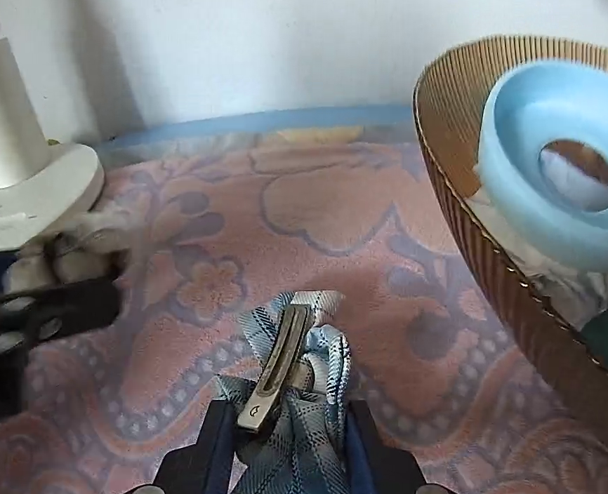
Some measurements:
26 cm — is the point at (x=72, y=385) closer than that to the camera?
Yes.
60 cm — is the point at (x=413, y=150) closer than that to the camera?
Yes.
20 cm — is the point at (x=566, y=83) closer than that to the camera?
Yes.
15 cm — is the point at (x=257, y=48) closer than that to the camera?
No.
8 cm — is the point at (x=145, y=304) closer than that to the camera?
No.
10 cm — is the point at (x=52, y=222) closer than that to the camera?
No.
